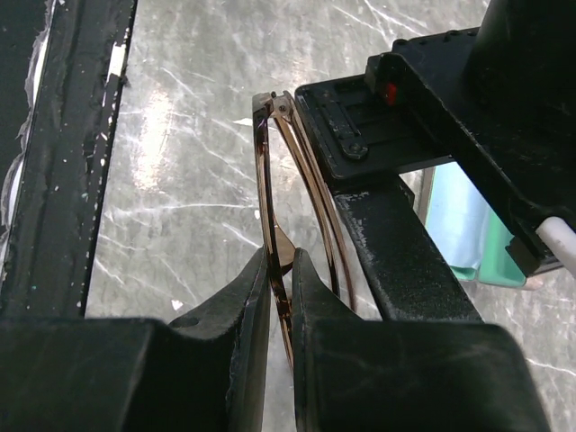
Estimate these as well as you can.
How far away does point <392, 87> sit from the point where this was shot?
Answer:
12.5 centimeters
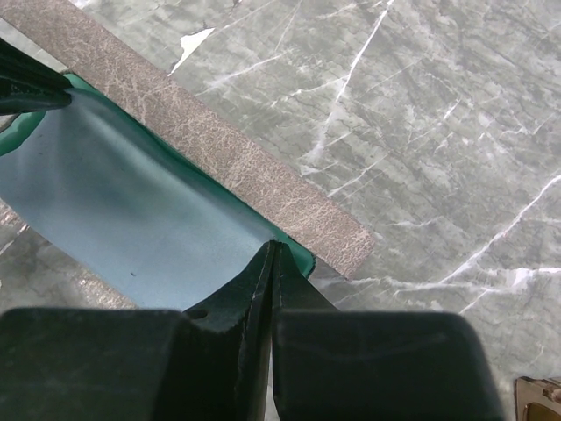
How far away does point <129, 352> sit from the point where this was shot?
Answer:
3.1 centimeters
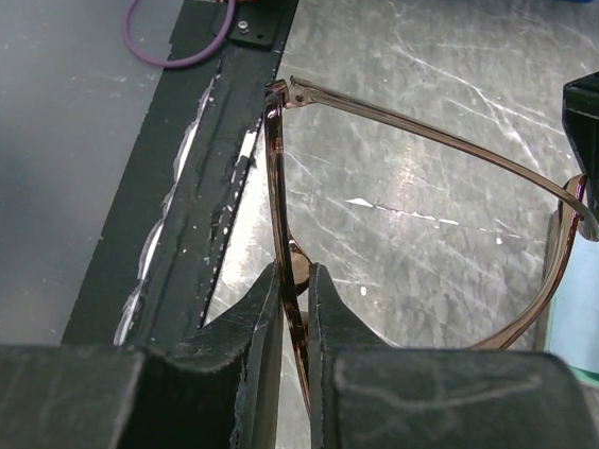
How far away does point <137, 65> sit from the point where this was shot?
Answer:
45.8 centimeters
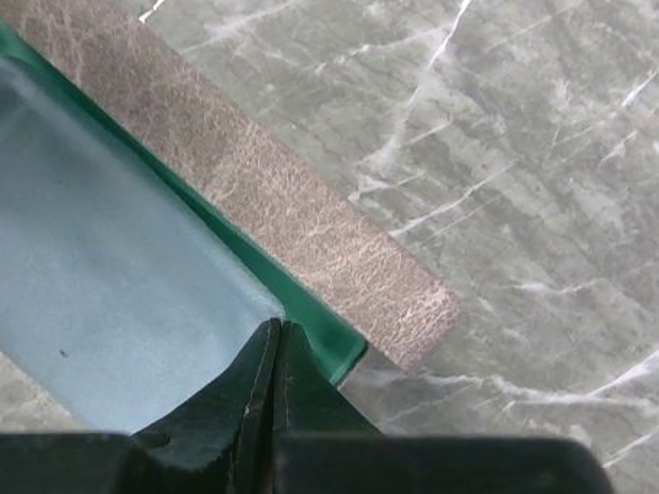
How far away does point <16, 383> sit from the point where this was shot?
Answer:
17.2 centimeters
